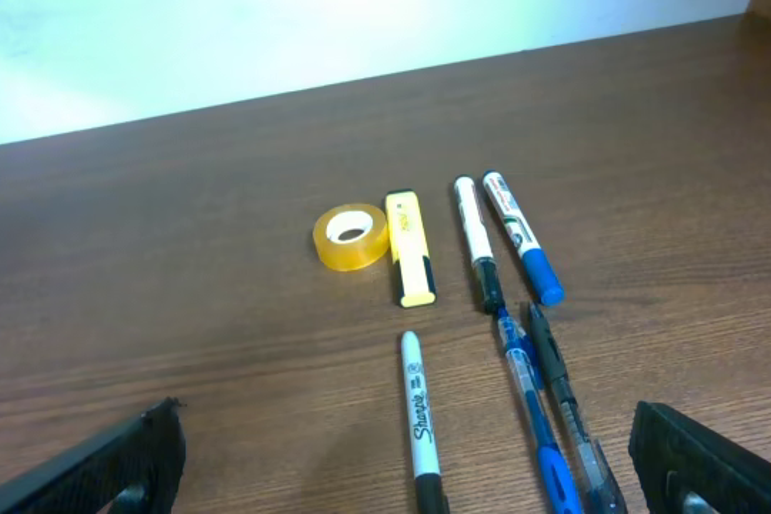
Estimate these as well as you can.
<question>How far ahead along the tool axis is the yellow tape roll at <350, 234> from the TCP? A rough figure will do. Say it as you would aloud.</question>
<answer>Twenty-five centimetres.</answer>
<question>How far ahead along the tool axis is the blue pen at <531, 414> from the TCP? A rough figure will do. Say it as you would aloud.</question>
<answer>Eleven centimetres.</answer>
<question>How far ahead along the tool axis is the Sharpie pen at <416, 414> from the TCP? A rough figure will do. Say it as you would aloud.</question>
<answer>Eleven centimetres.</answer>
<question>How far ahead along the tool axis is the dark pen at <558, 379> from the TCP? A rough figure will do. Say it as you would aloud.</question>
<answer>Twelve centimetres.</answer>
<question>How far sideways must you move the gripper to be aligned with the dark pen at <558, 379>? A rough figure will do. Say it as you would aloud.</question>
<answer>Eight centimetres right.</answer>
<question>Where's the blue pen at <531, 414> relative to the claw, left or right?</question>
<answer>Right.</answer>
